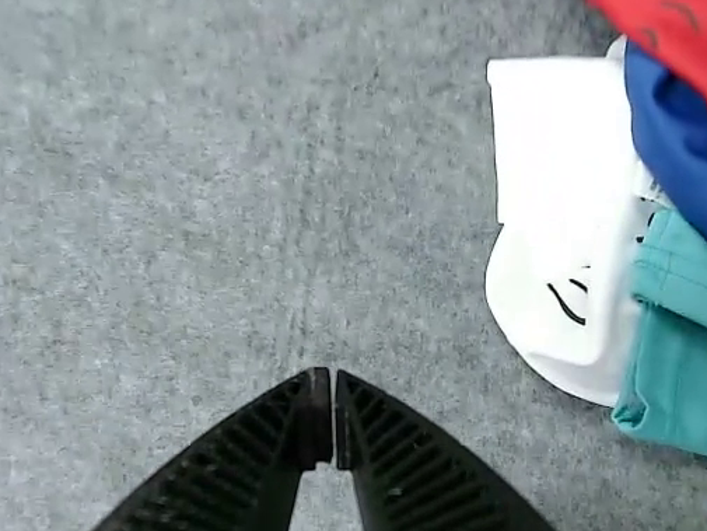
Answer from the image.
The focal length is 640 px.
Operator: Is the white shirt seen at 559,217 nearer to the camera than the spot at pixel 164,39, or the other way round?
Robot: The white shirt seen at 559,217
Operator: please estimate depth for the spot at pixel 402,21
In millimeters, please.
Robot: 287 millimeters
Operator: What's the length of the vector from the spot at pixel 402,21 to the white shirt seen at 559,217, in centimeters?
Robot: 11.1 centimeters
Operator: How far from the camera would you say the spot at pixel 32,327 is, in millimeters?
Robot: 301 millimeters
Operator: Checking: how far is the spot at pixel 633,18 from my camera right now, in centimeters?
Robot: 23.3 centimeters
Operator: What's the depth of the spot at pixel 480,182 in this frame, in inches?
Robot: 10.7 inches
